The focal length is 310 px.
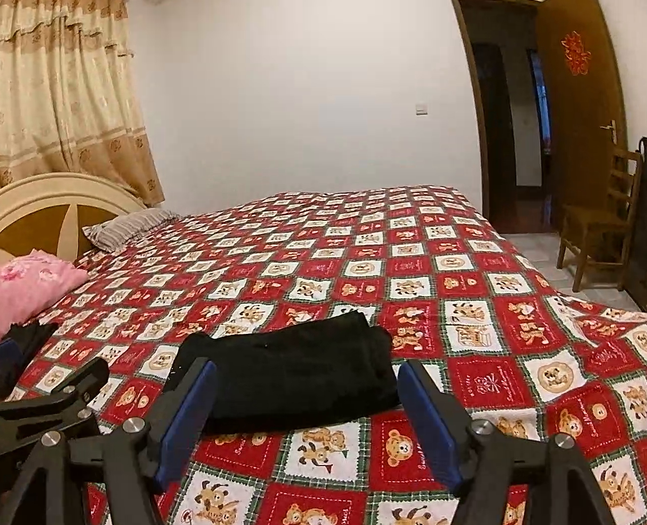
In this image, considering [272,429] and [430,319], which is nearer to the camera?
[272,429]

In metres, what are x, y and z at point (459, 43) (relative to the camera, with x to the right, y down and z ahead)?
(1.036, -1.651, 1.734)

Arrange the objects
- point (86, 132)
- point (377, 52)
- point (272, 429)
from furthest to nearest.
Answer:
point (377, 52) > point (86, 132) > point (272, 429)

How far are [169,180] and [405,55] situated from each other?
2014mm

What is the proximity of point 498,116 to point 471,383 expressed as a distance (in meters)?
3.95

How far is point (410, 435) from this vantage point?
0.874 feet

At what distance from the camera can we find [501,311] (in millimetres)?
424

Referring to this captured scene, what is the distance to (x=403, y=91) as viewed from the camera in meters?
1.96

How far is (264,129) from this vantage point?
82.29 inches

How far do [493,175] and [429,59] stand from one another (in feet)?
6.71

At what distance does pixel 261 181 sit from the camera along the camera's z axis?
2218 mm

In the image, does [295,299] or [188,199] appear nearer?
[295,299]

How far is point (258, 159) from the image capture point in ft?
7.10

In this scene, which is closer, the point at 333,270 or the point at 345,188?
the point at 333,270

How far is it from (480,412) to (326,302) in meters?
0.34

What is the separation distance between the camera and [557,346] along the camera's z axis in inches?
12.58

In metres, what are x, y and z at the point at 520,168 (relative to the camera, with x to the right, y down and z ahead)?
(2.563, -1.255, 3.315)

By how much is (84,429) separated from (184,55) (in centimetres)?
264.4

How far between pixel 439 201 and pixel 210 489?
104.5 cm

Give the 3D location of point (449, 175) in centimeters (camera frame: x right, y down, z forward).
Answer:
(95.7, -66.3, 215.4)

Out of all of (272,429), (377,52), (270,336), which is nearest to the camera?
(272,429)

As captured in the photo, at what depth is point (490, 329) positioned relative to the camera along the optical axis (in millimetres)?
390

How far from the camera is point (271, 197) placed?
1.64 metres
